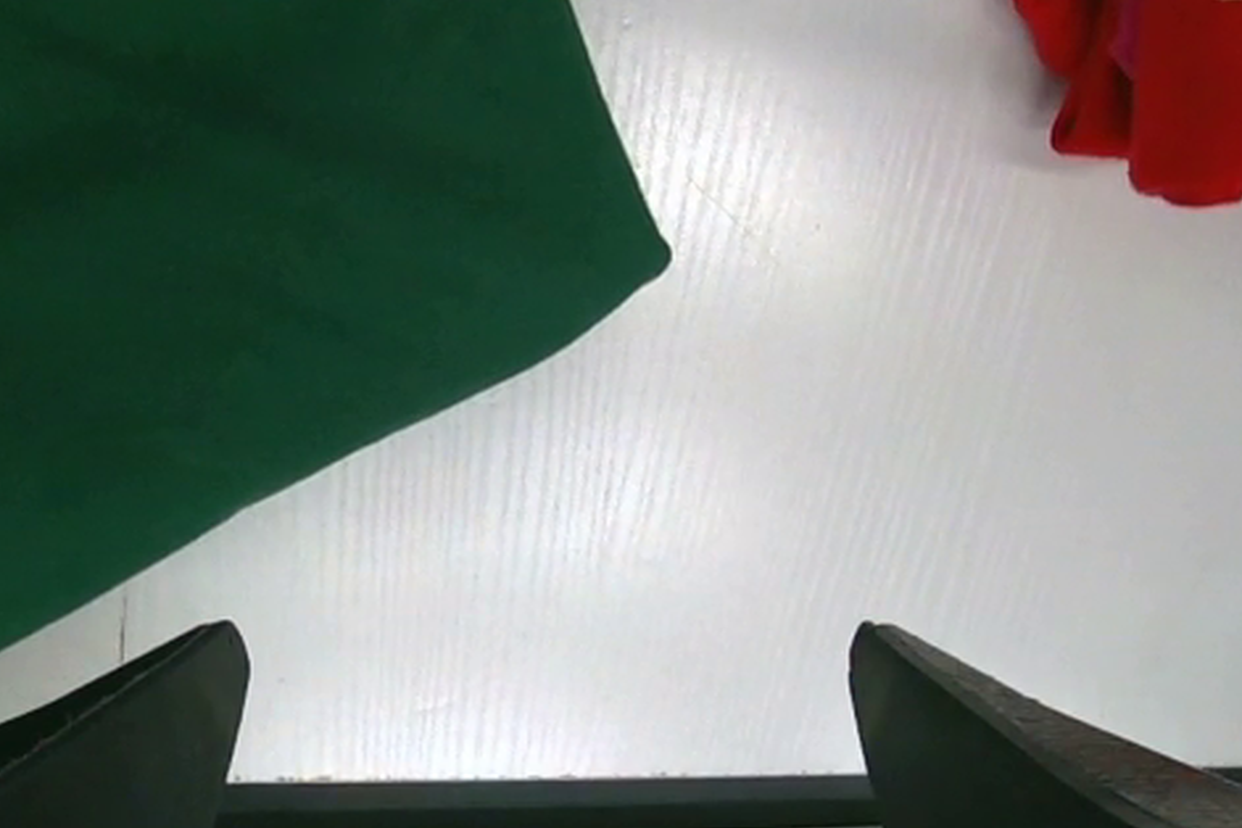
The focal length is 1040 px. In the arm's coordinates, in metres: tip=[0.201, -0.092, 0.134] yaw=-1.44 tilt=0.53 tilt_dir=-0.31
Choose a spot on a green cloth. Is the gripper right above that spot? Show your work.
Green cloth: at (130, 193)
Going straight down, the gripper lands at: (416, 414)
Gap right in the picture ≈ -0.057 m
Gap up in the picture ≈ 0.057 m
Picture right, in the arm's axes = (cos(yaw), sin(yaw)) = (cos(-1.44), sin(-1.44)) = (0.130, -0.991)
Picture up, in the arm's axes = (-sin(yaw), cos(yaw)) = (0.991, 0.130)
Move = gap right × picture right + gap up × picture up = -0.057 × (0.130, -0.991) + 0.057 × (0.991, 0.130) = (0.049, 0.064) m
New position = tip + move = (0.201, -0.092) + (0.049, 0.064) = (0.250, -0.028) m
Distance to move = √(0.049² + 0.064²) = 0.081 m
Lined up (within 0.02 m)? 0.081 ≥ 0.02, so no
